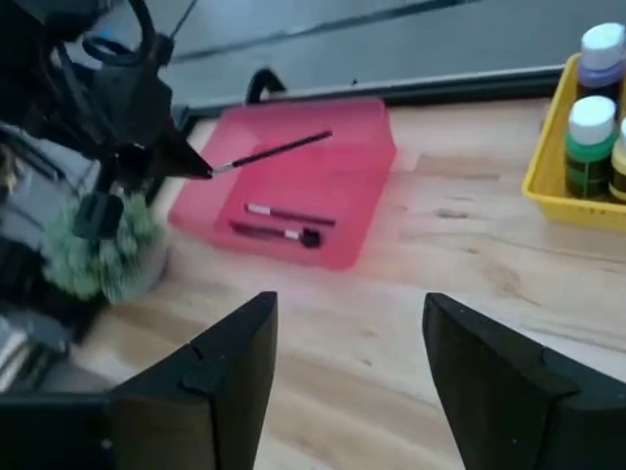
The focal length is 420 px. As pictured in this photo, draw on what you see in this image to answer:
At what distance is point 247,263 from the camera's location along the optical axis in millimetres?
532

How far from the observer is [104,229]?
32.5 centimetres

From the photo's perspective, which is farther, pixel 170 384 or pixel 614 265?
pixel 614 265

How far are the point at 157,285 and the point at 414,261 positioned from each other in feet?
1.203

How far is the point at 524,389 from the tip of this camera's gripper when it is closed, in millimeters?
50

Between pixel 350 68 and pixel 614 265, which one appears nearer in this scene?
pixel 614 265

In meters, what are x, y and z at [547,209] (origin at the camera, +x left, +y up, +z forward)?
(-0.192, 0.021, 0.348)

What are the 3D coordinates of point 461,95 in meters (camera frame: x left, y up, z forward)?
(-0.167, 0.157, 0.480)

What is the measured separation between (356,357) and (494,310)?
0.132m

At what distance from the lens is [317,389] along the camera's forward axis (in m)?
0.405

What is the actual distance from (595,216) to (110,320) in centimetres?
60.1

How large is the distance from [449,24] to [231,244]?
1.785m

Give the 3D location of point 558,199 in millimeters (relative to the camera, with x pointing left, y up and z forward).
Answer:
(-188, 27, 323)

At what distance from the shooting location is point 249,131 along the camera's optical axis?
617 mm

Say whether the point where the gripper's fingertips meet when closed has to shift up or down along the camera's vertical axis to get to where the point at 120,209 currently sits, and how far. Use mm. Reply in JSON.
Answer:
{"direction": "up", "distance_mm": 39}

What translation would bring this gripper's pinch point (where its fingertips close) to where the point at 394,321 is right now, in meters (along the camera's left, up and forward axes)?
(-0.067, -0.063, 0.293)

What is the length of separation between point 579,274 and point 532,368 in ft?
1.088

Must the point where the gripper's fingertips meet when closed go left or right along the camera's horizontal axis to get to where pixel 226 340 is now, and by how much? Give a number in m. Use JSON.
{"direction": "left", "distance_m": 0.026}

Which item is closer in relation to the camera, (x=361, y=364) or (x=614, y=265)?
(x=614, y=265)

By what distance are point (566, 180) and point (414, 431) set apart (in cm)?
24.5

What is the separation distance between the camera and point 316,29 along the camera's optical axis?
7.893 feet

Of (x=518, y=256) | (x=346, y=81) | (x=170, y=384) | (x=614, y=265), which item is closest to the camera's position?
(x=170, y=384)

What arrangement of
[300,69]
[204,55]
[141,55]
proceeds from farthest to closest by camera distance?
[204,55]
[300,69]
[141,55]

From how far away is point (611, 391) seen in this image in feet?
0.198

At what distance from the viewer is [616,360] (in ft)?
1.001

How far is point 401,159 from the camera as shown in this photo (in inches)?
19.33

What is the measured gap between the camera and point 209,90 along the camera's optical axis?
8.829 feet
